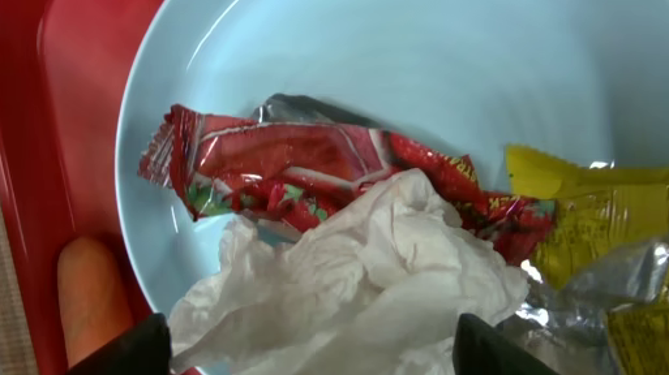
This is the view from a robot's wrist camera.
Prompt: Report the 3D vector pointing from the gripper's fingertips to the orange carrot. Axes: x right, y down, z forward. Units: m.
Response: (-0.071, 0.010, 0.043)

